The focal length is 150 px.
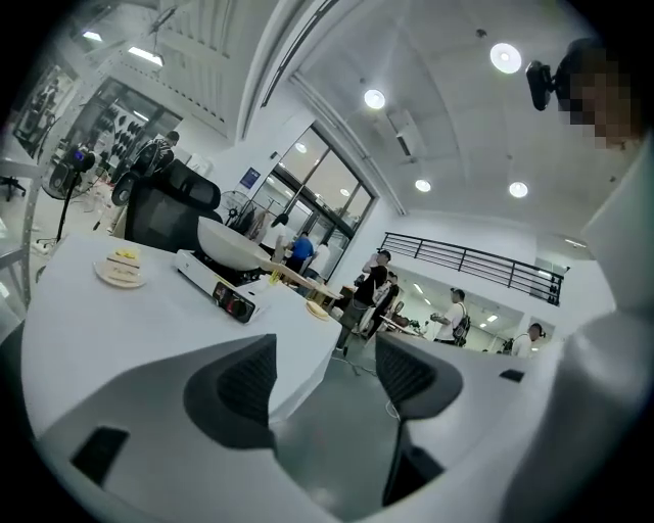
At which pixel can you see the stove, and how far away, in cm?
[221,289], 40.6 cm

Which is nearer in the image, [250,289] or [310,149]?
[250,289]

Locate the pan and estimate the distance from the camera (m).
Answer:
(228,243), 0.433 m

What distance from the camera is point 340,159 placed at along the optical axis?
4614mm

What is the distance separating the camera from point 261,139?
292.1 cm

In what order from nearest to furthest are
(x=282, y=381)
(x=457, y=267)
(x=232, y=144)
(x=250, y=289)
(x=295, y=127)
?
(x=282, y=381), (x=250, y=289), (x=232, y=144), (x=295, y=127), (x=457, y=267)

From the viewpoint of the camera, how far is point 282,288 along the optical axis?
1029 millimetres

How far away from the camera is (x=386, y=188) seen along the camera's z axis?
5219mm

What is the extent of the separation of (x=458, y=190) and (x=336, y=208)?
13.468 feet

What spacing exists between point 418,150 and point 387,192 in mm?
1956

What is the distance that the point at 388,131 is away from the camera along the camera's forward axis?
11.293ft

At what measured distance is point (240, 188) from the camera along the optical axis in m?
3.023

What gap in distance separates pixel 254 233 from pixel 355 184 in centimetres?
391.6

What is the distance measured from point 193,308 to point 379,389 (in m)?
2.233

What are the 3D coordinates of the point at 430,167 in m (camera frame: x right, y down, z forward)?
(3.133, -2.890, 3.883)

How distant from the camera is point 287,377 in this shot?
0.309 meters

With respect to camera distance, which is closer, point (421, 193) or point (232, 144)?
point (232, 144)

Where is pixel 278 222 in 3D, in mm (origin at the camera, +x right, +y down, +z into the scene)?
(-950, -700, 2750)

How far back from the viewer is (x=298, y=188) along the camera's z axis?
4039mm
